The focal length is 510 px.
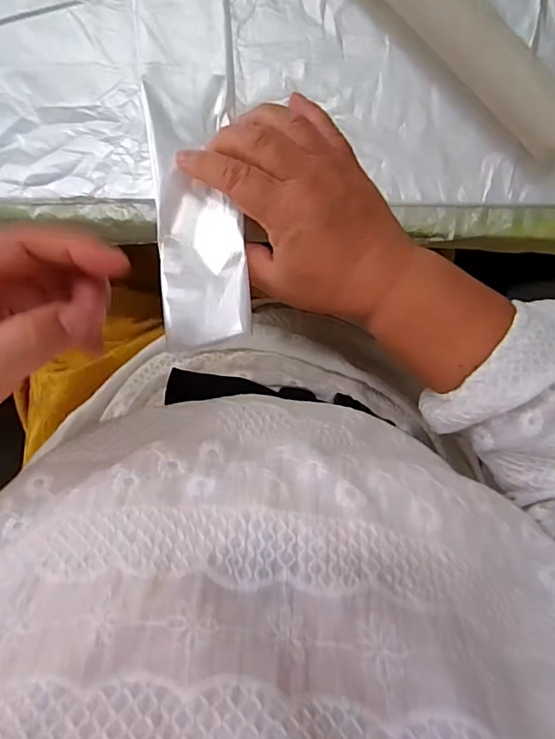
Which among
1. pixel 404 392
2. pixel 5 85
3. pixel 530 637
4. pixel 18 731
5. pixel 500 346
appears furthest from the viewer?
pixel 404 392

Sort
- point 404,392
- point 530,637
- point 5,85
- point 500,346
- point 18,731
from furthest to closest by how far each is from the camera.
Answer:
point 404,392, point 5,85, point 500,346, point 530,637, point 18,731

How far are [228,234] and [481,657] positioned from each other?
0.27 m

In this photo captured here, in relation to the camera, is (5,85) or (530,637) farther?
(5,85)

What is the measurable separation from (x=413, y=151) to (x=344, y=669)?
332 millimetres

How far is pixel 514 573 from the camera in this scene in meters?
0.24

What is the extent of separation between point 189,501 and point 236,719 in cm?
9.2

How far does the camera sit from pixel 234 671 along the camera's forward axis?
18.6cm

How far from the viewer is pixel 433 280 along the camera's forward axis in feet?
1.00

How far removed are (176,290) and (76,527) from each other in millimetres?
164

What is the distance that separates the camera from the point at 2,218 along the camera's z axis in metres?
0.34

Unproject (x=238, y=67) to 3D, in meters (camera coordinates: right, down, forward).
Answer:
(-0.026, -0.206, 0.344)

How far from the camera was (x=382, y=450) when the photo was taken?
12.44 inches

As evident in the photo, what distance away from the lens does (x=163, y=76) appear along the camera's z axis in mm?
336

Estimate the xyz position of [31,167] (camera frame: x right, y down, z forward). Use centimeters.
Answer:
(-16.4, -13.5, 33.8)

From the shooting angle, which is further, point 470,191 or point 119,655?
point 470,191

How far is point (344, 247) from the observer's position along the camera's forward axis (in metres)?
0.31

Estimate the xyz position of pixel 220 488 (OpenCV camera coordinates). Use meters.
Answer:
(-0.028, 0.058, 0.247)

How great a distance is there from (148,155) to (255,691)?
319 mm

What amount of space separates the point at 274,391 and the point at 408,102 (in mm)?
228

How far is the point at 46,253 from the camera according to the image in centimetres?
23.2

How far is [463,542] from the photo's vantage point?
233mm

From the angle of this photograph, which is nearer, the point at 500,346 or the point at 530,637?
the point at 530,637
